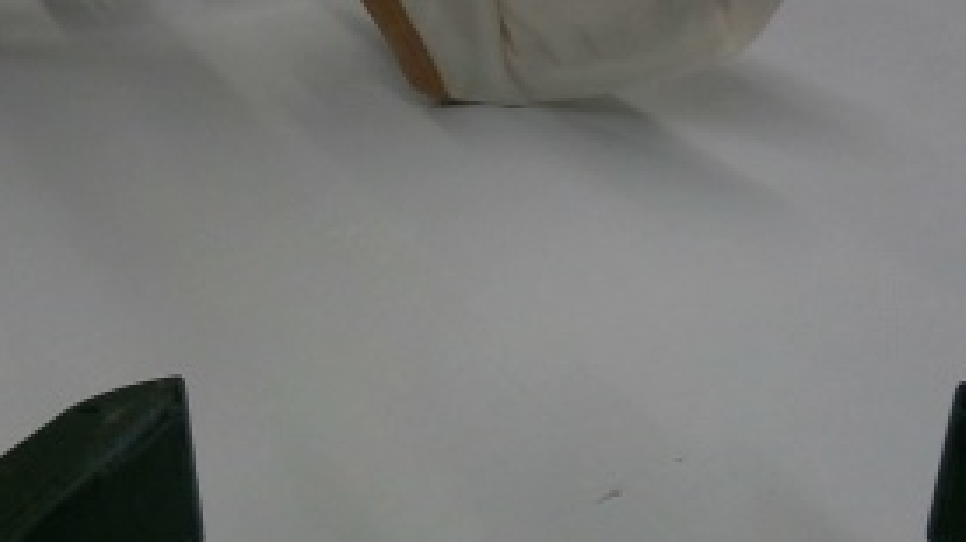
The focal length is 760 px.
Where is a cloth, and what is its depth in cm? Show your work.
Location: (519, 19)
Edge pixels: (379, 22), (764, 22)
Apparent size = 764 - 379 = 385 px
Actual size ~ 12.8 cm
Distance = focal length * actual size / apparent size = 760 * 12.8 / 385 = 25.3 cm
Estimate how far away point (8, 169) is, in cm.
26.8
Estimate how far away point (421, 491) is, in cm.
17.2
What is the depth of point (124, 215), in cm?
24.8
